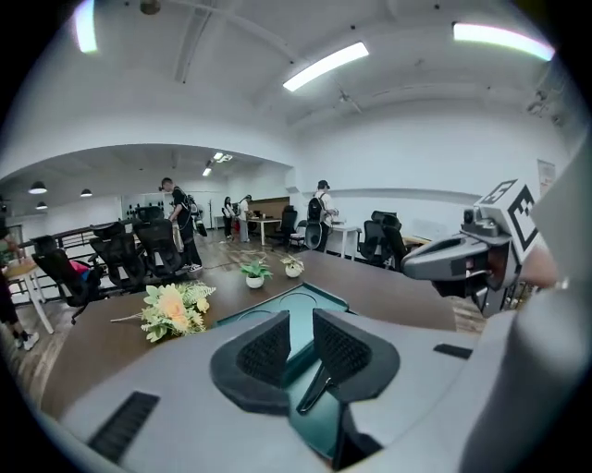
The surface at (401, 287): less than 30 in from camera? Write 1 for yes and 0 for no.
1
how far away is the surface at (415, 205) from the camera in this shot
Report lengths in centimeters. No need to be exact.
Roughly 185 cm.
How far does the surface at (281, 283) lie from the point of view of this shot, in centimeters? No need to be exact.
Roughly 51 cm from the viewpoint.
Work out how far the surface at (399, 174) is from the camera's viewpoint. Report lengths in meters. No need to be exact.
It's 1.88 m away.
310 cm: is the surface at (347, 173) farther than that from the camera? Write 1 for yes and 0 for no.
0
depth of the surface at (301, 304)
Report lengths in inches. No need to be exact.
The camera is 12 in from the surface at (301, 304).
